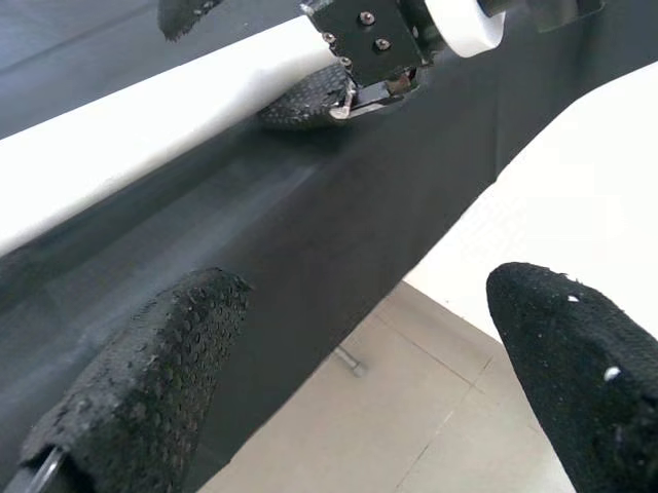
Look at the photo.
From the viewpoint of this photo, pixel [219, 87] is 173 mm away.
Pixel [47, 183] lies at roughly 141 mm from the camera.
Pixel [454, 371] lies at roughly 893 mm from the camera.
